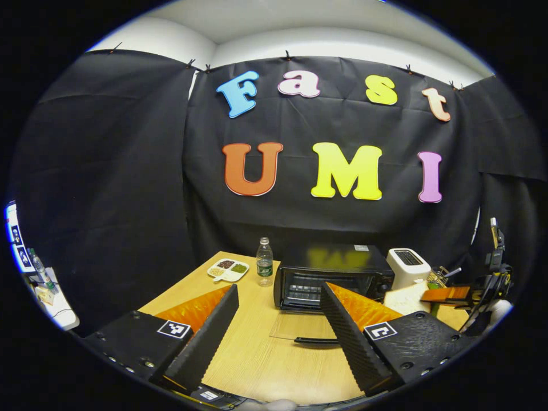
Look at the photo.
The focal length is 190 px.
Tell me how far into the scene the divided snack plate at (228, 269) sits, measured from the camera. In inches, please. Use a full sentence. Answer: In camera coordinates, the divided snack plate at (228, 269) has a depth of 26.3 in.
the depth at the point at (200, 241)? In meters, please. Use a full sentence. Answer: The estimated depth of the point at (200, 241) from the camera is 0.964 m.
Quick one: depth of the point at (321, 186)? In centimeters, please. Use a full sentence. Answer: Seen from the camera, the point at (321, 186) lies at a depth of 78.6 cm.
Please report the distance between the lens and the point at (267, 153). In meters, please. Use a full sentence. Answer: The range from the camera to the point at (267, 153) is 0.813 m.
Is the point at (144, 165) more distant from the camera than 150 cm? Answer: nope
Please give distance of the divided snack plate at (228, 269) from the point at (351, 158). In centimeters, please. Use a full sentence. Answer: Going straight from the divided snack plate at (228, 269) to the point at (351, 158) covers 75.5 cm.
